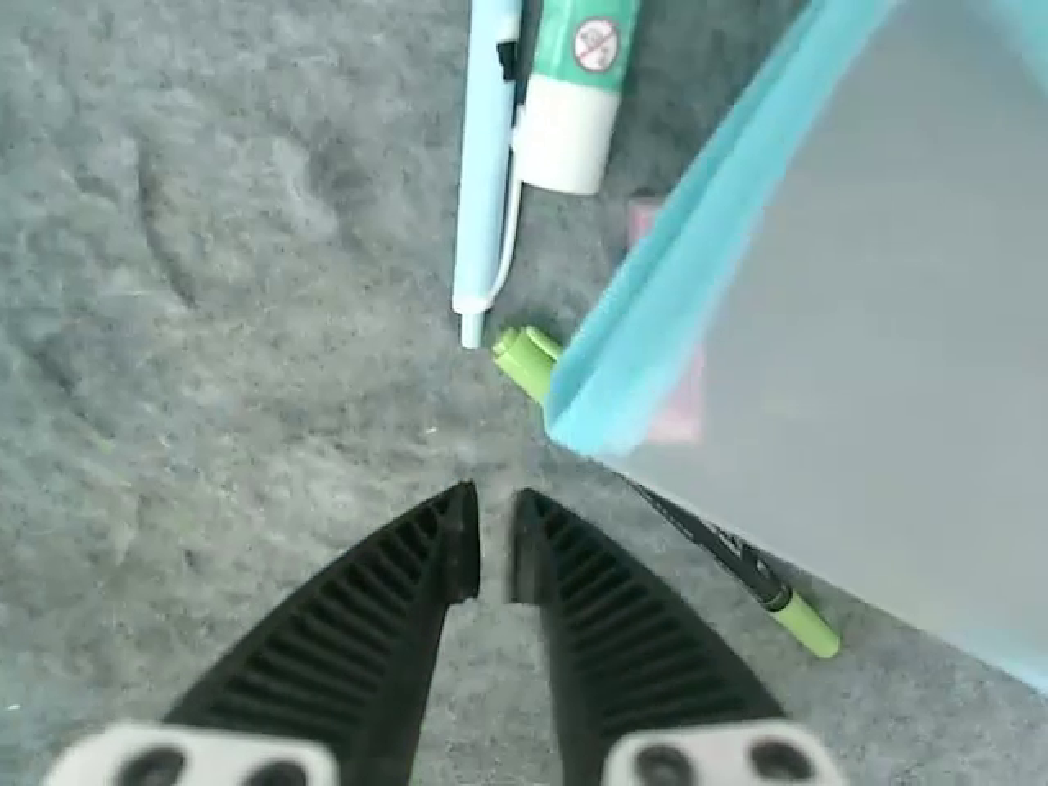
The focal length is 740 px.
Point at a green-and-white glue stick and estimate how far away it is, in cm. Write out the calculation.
Pixel: (583, 45)
Opposite edges: (528, 81), (620, 100)
Size in pixels = √((620 − 528)² + (100 − 81)²) = 94 px
True size ≈ 1.9 cm
Distance = focal length × true size ÷ size in pixels = 740 × 1.9 ÷ 94 = 15.0 cm
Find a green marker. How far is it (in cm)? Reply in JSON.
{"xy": [526, 352], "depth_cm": 18.0}
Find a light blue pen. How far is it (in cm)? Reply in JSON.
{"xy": [488, 189], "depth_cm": 16.7}
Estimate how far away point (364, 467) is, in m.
0.203
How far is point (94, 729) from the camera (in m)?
0.247
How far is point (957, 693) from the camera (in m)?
0.234
